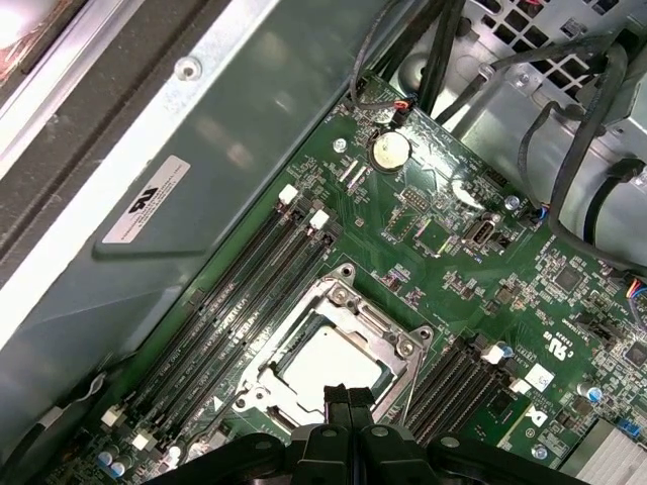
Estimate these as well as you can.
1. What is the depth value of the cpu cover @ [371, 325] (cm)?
21.6
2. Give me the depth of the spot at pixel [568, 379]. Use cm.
22.3
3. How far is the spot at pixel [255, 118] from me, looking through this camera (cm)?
14.0
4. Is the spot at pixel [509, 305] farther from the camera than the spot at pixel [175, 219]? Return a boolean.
True
